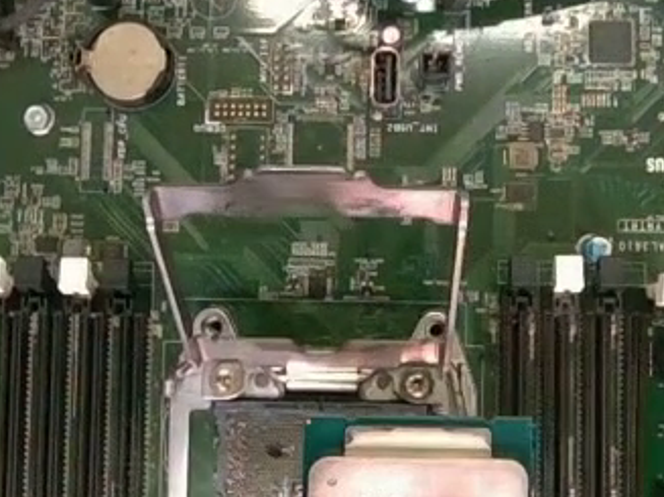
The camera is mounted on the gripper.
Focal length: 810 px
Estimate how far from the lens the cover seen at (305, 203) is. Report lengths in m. Looks like 0.201 m.
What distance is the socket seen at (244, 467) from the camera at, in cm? The camera is 19.9 cm from the socket seen at (244, 467).
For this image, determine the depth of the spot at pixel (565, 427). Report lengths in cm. Around 19.6 cm.
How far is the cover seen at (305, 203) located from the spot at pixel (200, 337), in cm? Around 4.2 cm.
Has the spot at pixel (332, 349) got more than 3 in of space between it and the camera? Yes.
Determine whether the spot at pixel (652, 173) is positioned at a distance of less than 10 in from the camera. Yes.
